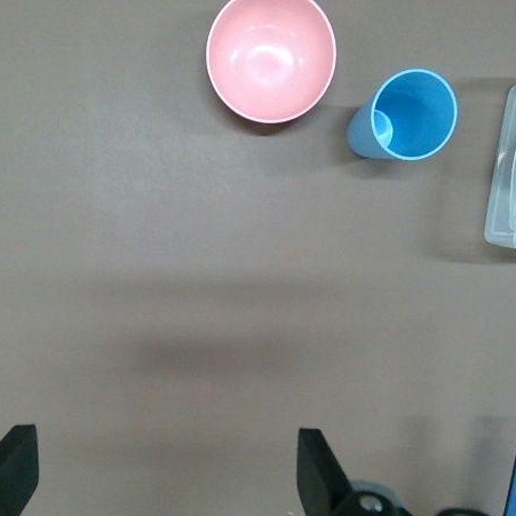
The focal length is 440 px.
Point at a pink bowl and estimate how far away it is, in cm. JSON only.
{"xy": [270, 52], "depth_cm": 48.8}
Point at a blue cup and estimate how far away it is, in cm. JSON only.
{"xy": [407, 120], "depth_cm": 48.6}
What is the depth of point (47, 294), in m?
0.539
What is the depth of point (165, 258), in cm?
53.6
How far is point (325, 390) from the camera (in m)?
0.568
